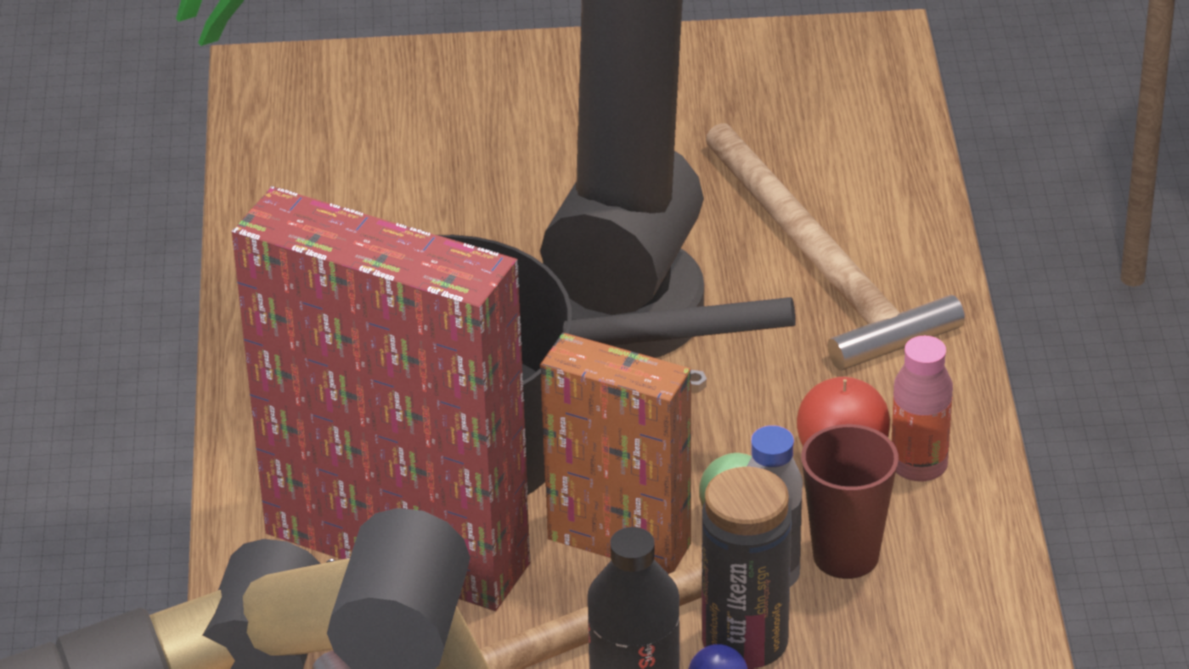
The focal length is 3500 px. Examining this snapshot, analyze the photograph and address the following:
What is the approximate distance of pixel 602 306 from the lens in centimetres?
272.8

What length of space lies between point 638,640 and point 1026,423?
1505 mm

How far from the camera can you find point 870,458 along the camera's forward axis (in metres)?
2.553

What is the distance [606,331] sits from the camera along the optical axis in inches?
102.54

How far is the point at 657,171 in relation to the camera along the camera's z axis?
2667mm

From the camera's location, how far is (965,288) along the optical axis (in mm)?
2814

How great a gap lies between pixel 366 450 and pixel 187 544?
1230 millimetres

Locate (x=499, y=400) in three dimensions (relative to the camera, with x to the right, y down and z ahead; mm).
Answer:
(-66, 46, 2437)

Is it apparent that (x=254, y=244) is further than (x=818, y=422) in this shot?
No

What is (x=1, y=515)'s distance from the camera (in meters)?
3.733

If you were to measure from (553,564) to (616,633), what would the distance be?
0.708ft

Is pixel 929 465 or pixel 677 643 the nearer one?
pixel 677 643

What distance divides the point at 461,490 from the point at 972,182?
176.2 cm

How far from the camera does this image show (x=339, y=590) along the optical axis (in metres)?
2.030

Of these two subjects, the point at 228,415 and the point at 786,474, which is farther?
the point at 228,415

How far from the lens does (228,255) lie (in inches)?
112.76

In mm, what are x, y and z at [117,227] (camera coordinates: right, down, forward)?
(-559, -126, 4101)

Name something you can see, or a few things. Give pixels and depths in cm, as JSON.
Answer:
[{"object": "nut", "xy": [700, 380], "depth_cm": 272.2}]
